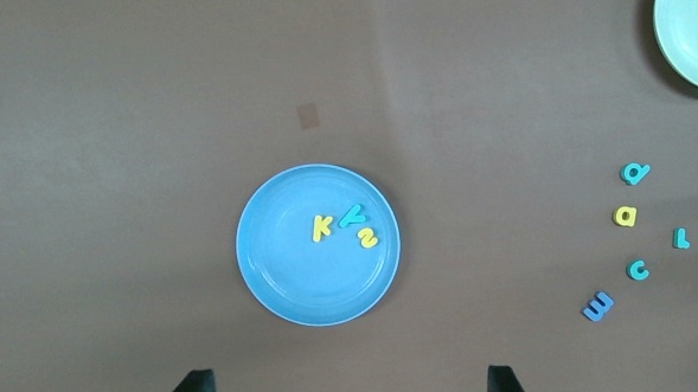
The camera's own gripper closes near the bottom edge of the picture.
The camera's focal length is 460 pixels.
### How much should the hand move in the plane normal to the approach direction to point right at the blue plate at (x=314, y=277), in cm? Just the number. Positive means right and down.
[-7.6, 6.7]

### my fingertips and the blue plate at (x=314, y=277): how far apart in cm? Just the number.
41.8

